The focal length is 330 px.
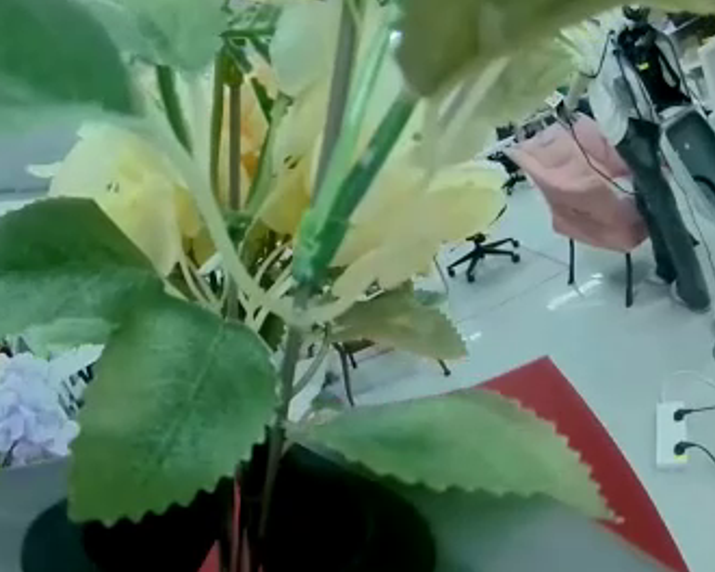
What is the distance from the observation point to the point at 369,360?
2.399 m

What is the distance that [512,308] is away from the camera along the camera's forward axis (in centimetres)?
218.5

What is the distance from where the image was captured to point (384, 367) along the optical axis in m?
2.230

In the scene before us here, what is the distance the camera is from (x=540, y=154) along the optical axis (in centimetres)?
182.6

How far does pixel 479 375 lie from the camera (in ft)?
5.776

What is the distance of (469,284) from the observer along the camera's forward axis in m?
2.839

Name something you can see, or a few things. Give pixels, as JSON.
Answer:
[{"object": "white power strip", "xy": [674, 425]}]

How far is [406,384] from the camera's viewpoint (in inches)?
76.83
